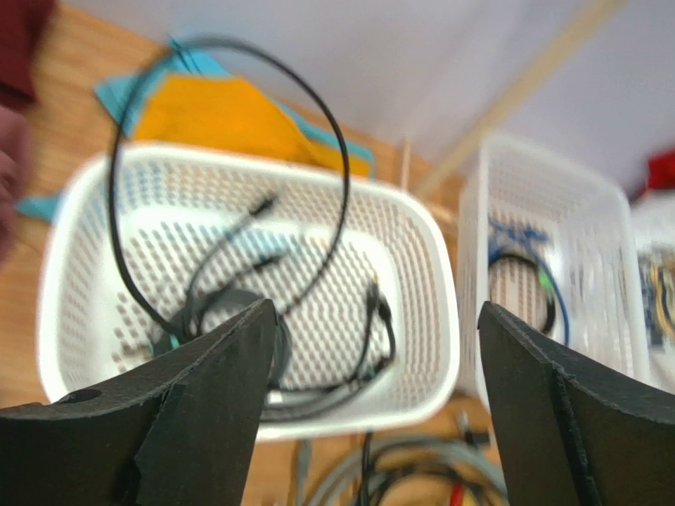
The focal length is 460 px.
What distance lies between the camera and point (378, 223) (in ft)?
1.727

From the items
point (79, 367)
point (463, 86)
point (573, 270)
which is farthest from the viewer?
point (573, 270)

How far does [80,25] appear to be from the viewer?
1.886ft

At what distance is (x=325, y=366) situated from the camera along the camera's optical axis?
478mm

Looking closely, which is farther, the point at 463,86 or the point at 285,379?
the point at 463,86

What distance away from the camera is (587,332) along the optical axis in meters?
0.623

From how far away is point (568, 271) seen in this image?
66.3cm

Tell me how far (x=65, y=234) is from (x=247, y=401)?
295mm

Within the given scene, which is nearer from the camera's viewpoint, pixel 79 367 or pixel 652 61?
pixel 79 367

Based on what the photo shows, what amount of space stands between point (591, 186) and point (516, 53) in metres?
0.215

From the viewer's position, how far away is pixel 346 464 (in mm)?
441

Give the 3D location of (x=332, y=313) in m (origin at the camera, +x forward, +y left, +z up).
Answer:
(0.504, 0.004, -0.067)

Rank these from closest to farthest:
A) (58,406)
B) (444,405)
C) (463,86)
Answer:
(58,406), (444,405), (463,86)

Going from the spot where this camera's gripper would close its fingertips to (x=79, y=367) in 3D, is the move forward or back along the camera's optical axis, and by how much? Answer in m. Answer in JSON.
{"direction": "forward", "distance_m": 0.224}

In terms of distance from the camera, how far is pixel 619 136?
63.2cm

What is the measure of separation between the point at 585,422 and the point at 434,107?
0.626 m

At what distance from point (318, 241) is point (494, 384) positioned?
41.3 cm

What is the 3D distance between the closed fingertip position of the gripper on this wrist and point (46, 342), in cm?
27.3

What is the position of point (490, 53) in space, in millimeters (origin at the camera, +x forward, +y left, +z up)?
(559, -193, 252)

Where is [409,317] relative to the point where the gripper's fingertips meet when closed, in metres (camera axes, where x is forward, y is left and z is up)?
(0.368, -0.070, -0.053)

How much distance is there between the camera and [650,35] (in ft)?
1.673

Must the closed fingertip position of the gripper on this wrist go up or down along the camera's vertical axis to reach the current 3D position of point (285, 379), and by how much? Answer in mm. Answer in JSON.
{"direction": "down", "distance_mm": 105}

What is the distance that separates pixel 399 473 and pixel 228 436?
15.82 inches

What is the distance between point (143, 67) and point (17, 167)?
0.216 metres

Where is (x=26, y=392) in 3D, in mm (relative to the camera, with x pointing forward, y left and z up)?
(381, 245, -111)

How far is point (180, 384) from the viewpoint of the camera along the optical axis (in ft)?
0.273

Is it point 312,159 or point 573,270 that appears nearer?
point 312,159
